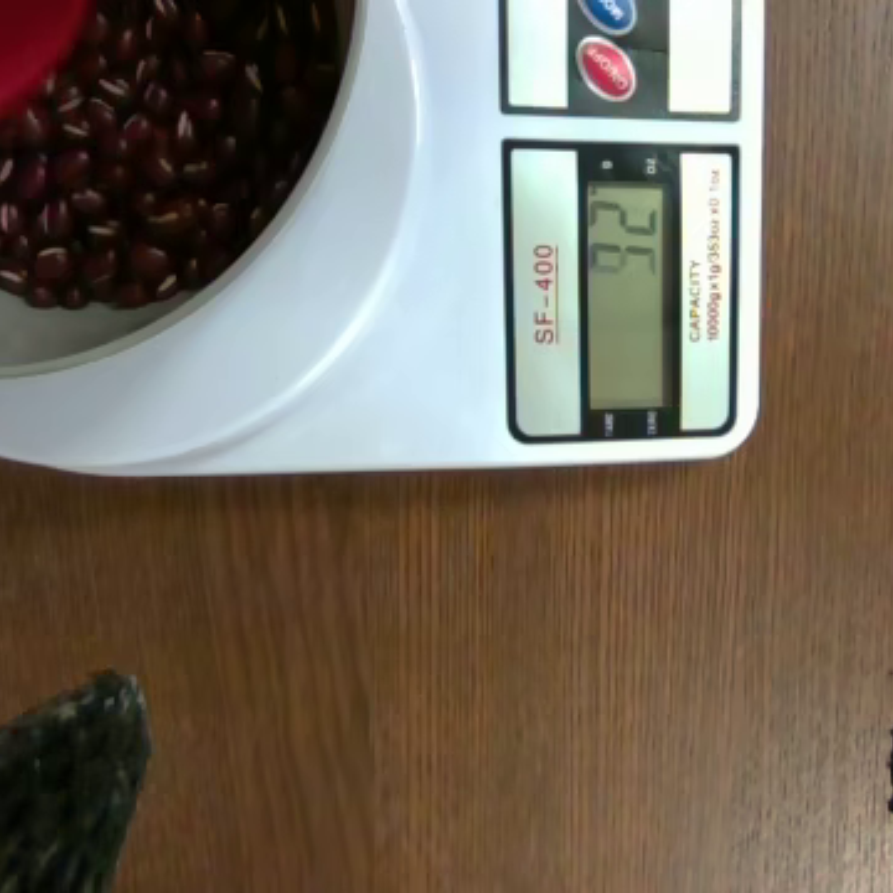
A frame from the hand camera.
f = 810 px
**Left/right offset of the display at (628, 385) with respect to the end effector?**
0.023 m to the right

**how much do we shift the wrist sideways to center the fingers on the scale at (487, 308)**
0.010 m to the left

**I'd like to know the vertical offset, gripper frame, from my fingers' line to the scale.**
0.020 m up

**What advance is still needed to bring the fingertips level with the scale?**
0.109 m

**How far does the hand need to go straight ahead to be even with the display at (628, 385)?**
0.109 m

